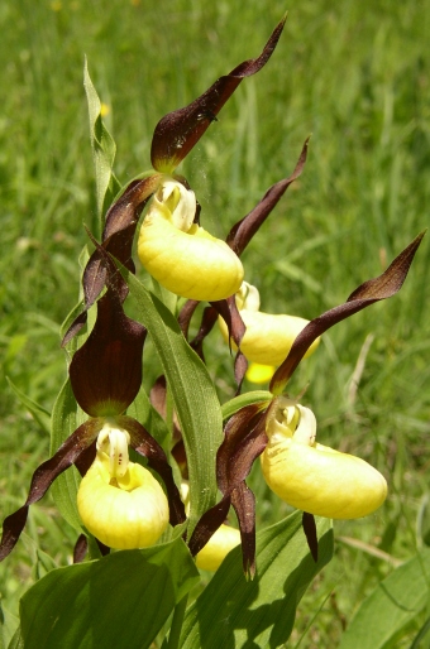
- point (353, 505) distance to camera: 29.6 centimeters
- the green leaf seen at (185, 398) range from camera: 30.2 centimeters
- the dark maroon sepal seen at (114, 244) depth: 31.9 centimeters
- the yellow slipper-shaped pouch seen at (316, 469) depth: 30.0 centimeters
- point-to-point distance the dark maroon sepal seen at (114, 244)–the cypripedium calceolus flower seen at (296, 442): 7.2 centimeters
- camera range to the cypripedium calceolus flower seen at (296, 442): 31.5 centimeters
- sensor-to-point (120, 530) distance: 28.9 centimeters
